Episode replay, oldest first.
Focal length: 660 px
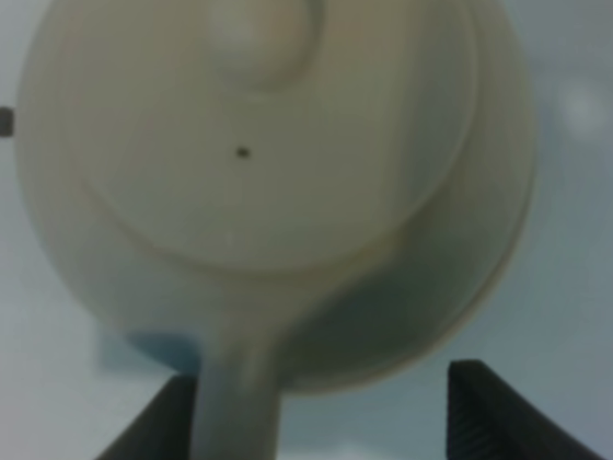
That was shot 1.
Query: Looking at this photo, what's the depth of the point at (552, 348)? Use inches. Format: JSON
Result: {"answer_in": 6.5}
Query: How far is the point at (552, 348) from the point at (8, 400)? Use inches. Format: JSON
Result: {"answer_in": 5.3}
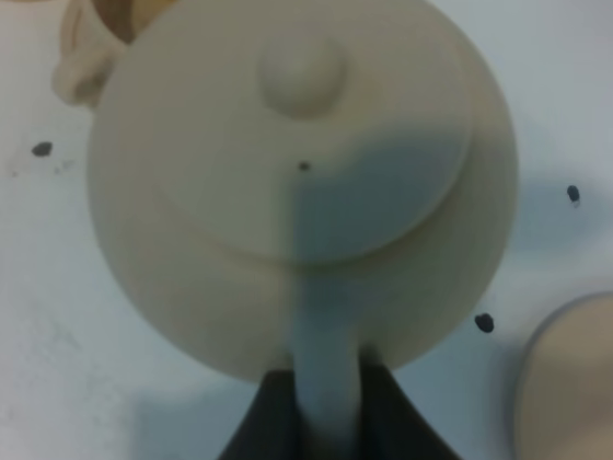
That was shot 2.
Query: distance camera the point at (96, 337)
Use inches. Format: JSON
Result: {"answer_in": 9.4}
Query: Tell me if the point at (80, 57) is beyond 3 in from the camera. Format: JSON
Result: {"answer": true}
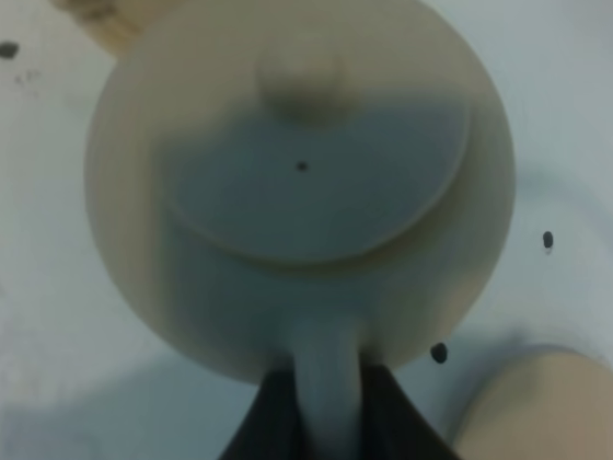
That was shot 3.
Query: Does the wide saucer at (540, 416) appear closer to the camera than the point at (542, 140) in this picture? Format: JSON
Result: {"answer": true}
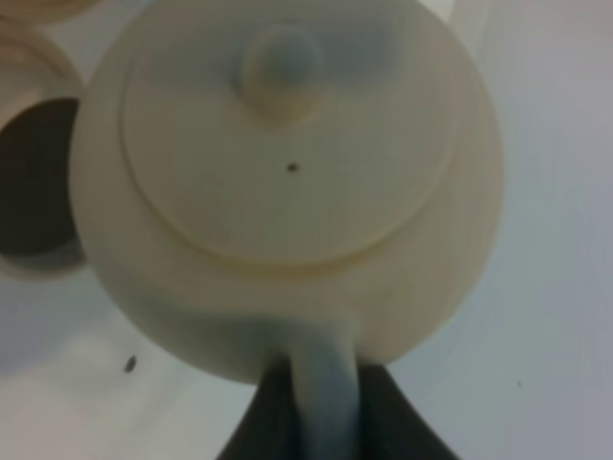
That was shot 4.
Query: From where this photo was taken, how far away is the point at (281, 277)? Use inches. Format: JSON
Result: {"answer_in": 4.6}
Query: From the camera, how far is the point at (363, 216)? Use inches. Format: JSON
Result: {"answer_in": 4.7}
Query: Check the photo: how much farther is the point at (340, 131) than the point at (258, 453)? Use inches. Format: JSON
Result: {"answer_in": 1.5}
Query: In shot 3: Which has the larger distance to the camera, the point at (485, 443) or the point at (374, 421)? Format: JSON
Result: {"answer": "point at (485, 443)"}
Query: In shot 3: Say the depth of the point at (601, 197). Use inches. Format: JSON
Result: {"answer_in": 12.7}
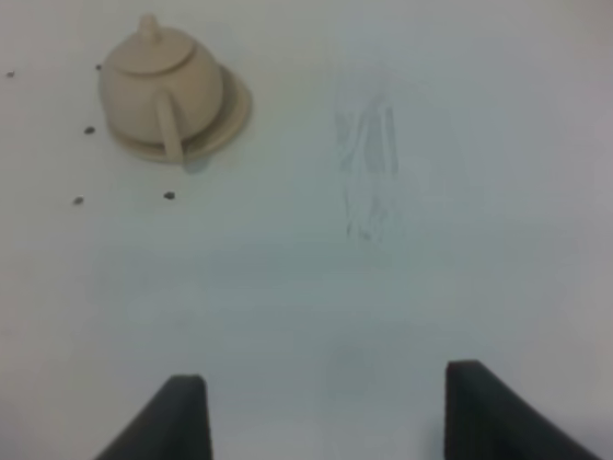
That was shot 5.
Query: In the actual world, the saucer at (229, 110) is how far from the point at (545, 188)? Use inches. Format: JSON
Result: {"answer_in": 9.2}
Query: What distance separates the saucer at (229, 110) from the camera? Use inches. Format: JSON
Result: {"answer_in": 20.0}
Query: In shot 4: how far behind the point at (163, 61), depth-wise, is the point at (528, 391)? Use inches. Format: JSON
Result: {"answer_in": 12.9}
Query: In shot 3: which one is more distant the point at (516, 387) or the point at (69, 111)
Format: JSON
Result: {"answer": "point at (516, 387)"}
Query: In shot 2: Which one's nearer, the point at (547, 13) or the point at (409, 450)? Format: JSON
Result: {"answer": "point at (409, 450)"}
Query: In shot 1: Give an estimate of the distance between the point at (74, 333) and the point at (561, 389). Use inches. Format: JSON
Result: {"answer_in": 4.7}
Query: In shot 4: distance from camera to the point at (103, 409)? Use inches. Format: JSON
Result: {"answer_in": 12.1}
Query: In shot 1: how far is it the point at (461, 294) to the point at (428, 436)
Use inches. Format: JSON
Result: {"answer_in": 1.4}
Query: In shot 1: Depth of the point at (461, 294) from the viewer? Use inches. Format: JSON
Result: {"answer_in": 6.4}
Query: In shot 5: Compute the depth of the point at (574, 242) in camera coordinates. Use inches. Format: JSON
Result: {"answer_in": 16.8}
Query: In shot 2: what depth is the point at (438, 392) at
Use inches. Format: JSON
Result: {"answer_in": 10.5}
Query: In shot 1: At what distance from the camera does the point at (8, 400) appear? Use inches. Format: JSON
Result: {"answer_in": 6.5}
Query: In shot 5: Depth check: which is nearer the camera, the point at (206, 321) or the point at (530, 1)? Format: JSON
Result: {"answer": "point at (206, 321)"}
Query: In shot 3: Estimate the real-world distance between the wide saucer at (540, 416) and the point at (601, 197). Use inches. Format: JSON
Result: {"answer_in": 4.6}
